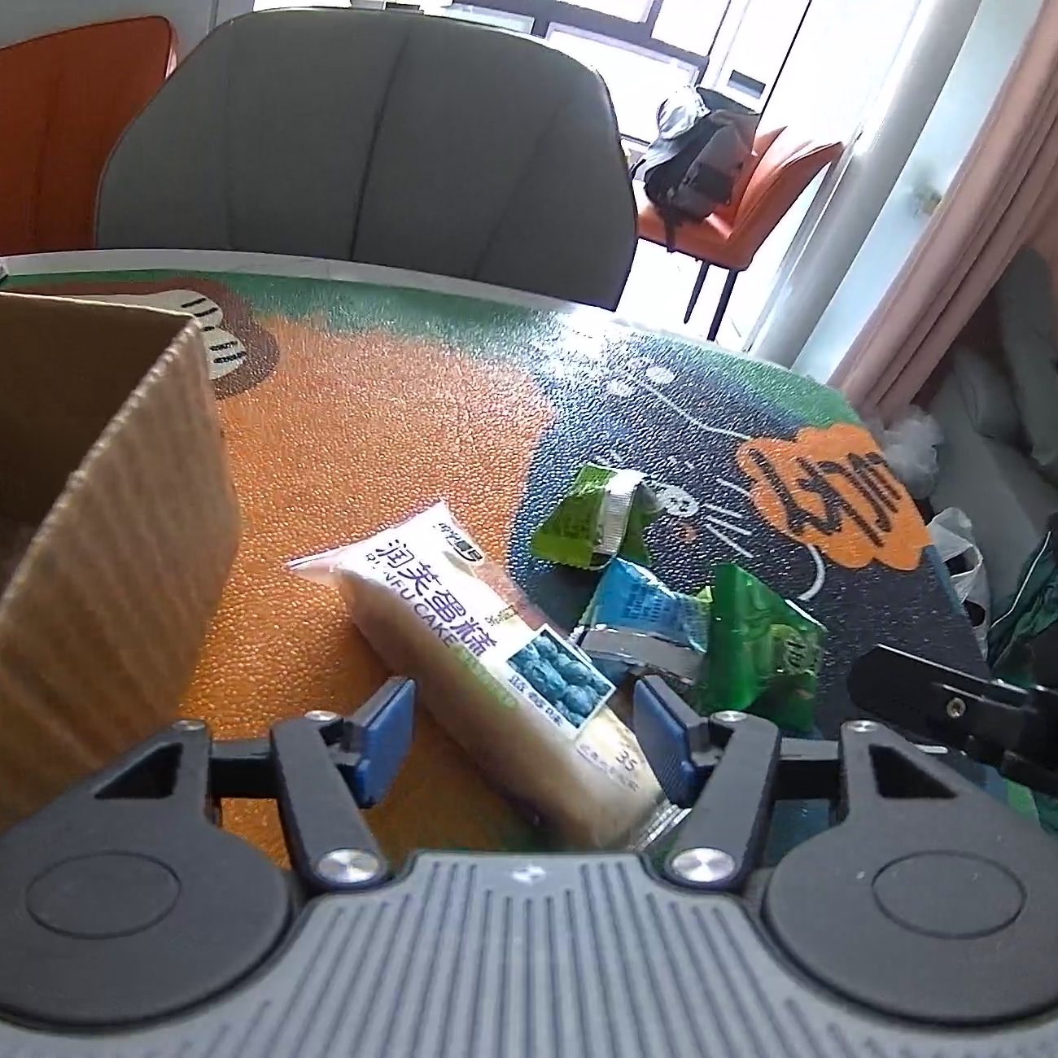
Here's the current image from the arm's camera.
Is the blue packet seen at (636, 626) less wide than 10 cm?
Options: No | Yes
Answer: Yes
On screen, relative to the cardboard box seen at (61, 417), is the green packet seen at (767, 648) up or down?
Options: down | up
Answer: down
Is the cardboard box seen at (61, 417) on the right-hand or left-hand side of the blue packet seen at (636, 626) in this picture?
Options: right | left
Answer: left
Which way across the photo must the long white cake packet seen at (522, 699) be dragged so that it reaches the cardboard box seen at (61, 417)? Answer right or left.
Options: right | left
Answer: left
Taking the long white cake packet seen at (522, 699) as the fixed target, in which direction, right or left, must the green packet seen at (767, 648) travel within the frame?
Options: left | right
Answer: left
Down or up in the picture: which way must the cardboard box seen at (61, 417) go to end up at the blue packet seen at (636, 626)?
Options: up | down
Answer: down
